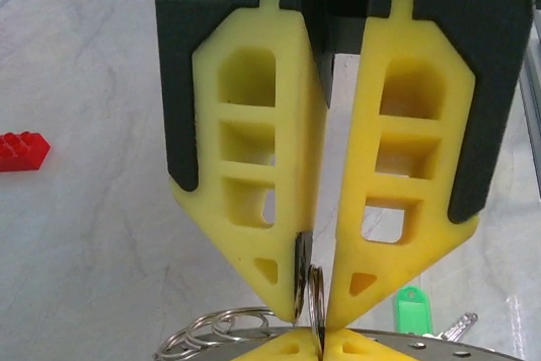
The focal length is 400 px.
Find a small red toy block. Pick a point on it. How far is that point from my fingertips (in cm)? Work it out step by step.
Where the fingertips would meet: at (321, 351), depth: about 9.3 cm
Small red toy block: at (23, 151), depth: about 36.2 cm
Ahead = object depth - fingertip depth = 36.2 - 9.3 = 26.9 cm
Right of the fingertips: about -27.2 cm
Down from the fingertips: about -8.1 cm
Straight-line distance = sqrt(ahead^2 + right^2 + down^2) = sqrt(26.9^2 + (-27.2)^2 + (-8.1)^2) = 39.1 cm
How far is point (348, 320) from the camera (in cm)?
8.3
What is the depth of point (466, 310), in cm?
26.7
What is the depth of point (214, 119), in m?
0.074
